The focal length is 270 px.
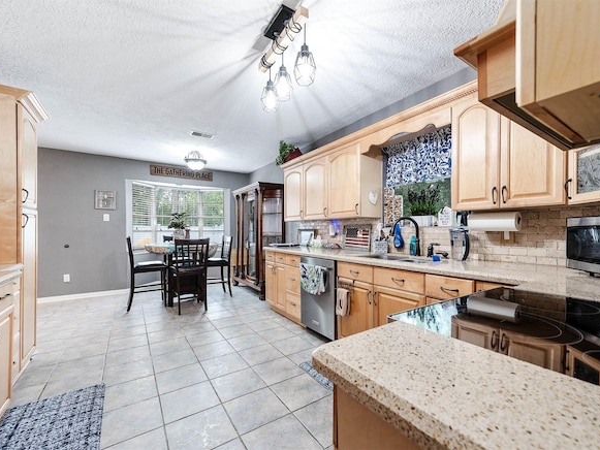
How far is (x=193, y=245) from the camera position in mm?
3945

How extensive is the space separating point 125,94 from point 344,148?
92.5 inches

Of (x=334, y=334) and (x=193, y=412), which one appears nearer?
(x=193, y=412)

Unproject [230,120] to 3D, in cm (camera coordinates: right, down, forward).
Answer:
(-85, -130, 339)

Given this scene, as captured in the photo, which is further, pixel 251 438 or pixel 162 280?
pixel 162 280

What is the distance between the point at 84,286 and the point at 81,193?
1.60 metres

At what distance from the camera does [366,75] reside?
8.04 ft

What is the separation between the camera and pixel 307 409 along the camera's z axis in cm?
178

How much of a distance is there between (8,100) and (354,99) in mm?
2870

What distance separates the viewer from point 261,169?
19.3 feet

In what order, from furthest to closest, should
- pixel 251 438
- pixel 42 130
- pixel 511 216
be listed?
pixel 42 130
pixel 511 216
pixel 251 438

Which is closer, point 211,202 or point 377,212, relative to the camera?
point 377,212

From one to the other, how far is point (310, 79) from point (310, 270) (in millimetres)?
1805

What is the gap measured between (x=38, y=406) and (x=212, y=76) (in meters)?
2.77

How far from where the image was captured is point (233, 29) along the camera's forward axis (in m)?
1.88

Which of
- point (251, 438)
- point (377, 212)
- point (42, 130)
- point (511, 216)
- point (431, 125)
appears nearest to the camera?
point (251, 438)

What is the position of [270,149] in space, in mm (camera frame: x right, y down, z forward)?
(-501, -1280, 4614)

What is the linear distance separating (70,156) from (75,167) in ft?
0.65

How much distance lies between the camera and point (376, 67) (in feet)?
7.62

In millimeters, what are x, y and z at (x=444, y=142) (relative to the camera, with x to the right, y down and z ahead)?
(1332, -757, 2520)

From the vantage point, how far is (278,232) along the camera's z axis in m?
4.78

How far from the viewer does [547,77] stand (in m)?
0.36

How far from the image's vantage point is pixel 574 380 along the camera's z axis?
17.6 inches
